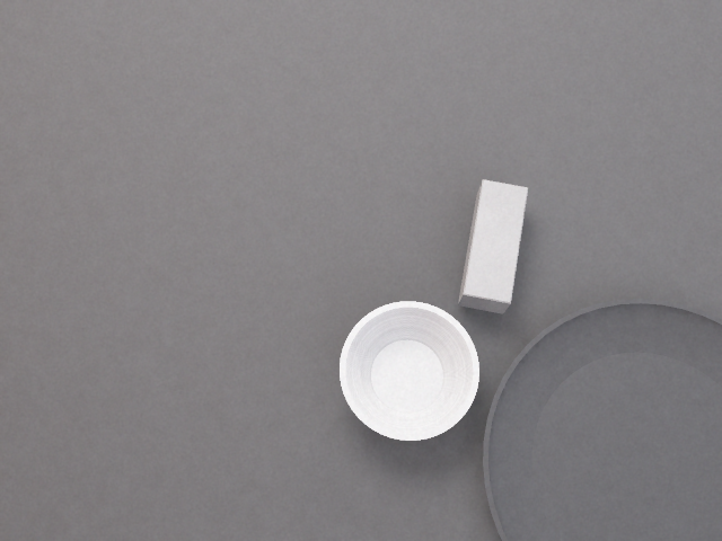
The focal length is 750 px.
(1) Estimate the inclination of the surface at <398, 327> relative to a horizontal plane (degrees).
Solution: 60
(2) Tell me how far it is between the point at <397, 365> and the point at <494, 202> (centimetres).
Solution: 11.7
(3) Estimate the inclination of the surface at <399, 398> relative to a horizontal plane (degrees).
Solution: 0
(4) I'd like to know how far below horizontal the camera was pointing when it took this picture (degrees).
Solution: 74
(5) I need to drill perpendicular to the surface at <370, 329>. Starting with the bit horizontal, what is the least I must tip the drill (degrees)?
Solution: 30
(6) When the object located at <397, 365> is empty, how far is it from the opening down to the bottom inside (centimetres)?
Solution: 2.5
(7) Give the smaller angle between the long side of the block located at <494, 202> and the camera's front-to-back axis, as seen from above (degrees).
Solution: 14
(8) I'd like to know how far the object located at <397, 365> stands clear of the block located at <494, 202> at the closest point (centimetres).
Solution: 1.6
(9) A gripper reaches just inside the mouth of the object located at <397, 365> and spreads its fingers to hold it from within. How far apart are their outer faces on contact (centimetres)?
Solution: 7.3
